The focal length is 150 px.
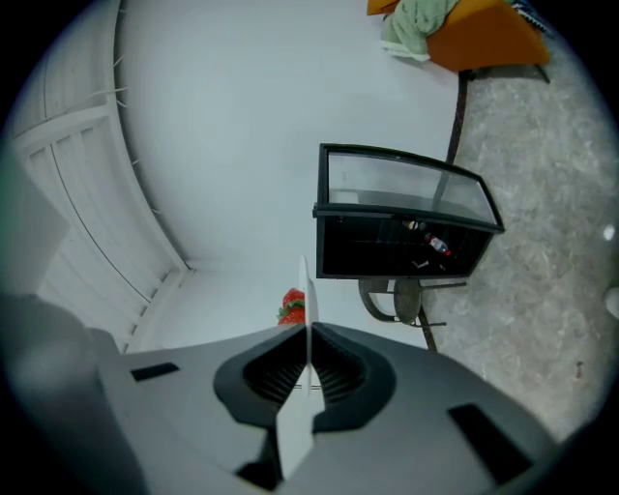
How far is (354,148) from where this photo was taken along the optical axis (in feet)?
1.894

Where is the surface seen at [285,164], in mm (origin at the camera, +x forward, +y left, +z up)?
(895, 167, 570)

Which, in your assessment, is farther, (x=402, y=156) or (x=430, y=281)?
(x=430, y=281)

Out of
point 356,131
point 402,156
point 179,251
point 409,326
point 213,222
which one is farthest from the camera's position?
point 179,251

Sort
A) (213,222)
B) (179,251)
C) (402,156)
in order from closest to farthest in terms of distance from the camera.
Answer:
1. (402,156)
2. (213,222)
3. (179,251)

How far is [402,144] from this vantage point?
74.3 cm

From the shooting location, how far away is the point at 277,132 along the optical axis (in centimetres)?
76.4

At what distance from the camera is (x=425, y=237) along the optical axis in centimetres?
82.1

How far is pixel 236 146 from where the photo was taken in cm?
80.7

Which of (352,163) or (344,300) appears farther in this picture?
(344,300)

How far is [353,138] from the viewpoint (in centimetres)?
76.7

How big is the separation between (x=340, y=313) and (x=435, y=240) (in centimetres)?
90.3

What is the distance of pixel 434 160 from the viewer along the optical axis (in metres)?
0.546

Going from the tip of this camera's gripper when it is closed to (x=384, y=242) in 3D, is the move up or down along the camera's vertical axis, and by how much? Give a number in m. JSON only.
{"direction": "up", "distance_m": 0.099}

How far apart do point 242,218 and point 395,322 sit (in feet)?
5.030

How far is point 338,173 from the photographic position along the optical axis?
680 millimetres

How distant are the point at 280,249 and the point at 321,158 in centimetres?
94.5

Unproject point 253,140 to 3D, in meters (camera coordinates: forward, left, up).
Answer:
(0.789, 0.370, 0.712)

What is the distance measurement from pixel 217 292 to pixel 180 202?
3.187ft

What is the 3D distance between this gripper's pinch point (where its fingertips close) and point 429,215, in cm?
58.3

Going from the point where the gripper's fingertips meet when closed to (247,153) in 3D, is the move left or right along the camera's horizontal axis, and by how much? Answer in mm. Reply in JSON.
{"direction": "left", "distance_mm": 424}

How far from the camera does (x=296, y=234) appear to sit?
4.091 ft

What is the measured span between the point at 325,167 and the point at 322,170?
0.90 inches

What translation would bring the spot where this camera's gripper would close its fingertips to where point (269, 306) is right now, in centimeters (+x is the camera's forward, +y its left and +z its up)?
(113.9, 36.6, -47.0)

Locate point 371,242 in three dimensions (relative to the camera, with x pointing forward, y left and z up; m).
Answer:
(0.905, -0.398, 0.047)

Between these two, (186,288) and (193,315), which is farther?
(186,288)

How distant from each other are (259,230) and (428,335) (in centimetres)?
176.0
